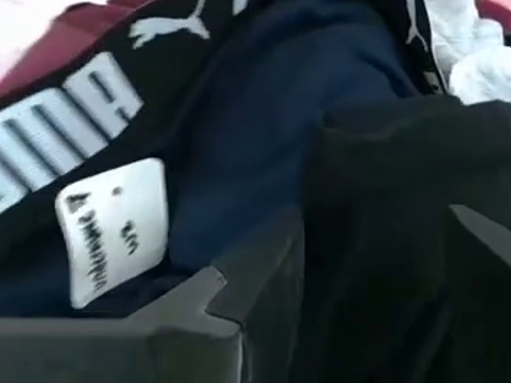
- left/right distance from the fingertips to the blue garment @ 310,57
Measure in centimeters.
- Maybe 1.7 centimeters left.
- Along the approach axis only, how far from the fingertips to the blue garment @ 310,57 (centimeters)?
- Still 8.0 centimeters.
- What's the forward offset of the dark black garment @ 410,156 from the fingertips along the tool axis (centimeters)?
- Around 3.7 centimeters to go.
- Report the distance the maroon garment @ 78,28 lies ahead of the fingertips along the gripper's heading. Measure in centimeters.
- Roughly 8.5 centimeters.
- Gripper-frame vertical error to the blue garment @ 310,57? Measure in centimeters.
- Shift 2.5 centimeters up.
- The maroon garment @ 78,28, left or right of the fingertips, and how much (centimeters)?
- Should be 10.5 centimeters left.
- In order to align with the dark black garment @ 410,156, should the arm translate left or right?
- Confirmed: right.
